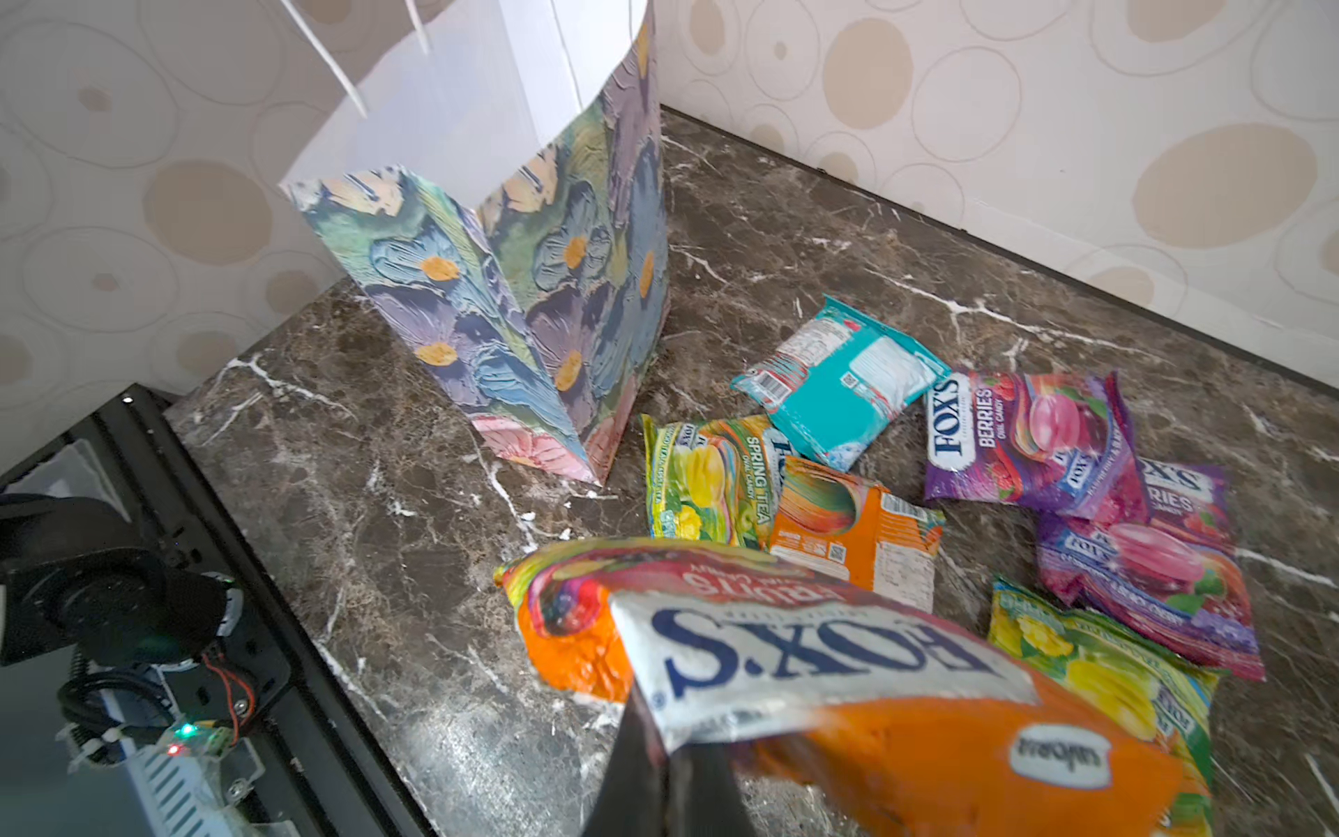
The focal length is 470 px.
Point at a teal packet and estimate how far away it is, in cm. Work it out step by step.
Position in the image: (839, 379)
Edges: (797, 330), (886, 425)
Apparent span = √((886 − 797)² + (425 − 330)²) = 130 px
Real span ≈ 11.5 cm
Distance from the camera = focal length × real span ÷ apparent span = 470 × 11.5 ÷ 130 = 41.6 cm
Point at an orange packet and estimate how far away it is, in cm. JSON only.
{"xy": [848, 530], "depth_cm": 35.1}
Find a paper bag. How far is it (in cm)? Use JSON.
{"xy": [555, 309], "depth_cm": 26.4}
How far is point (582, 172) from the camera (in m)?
0.244
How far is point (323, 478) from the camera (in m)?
0.452
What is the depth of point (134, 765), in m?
0.347
